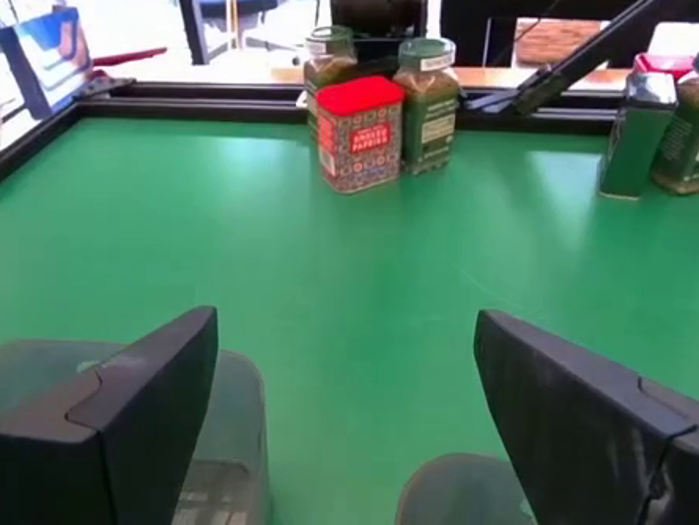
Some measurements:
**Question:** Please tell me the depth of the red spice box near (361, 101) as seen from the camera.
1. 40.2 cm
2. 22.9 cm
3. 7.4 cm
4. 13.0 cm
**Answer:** 1

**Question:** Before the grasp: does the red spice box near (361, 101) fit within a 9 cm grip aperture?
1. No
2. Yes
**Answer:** 2

